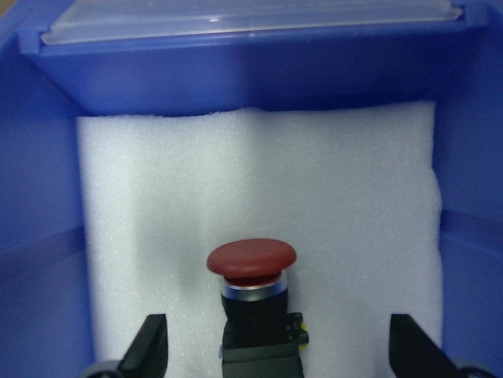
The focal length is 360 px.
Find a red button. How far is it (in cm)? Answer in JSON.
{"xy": [245, 261], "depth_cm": 15.3}
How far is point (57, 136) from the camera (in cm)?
17.4
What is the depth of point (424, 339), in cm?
11.9
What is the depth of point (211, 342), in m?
0.122
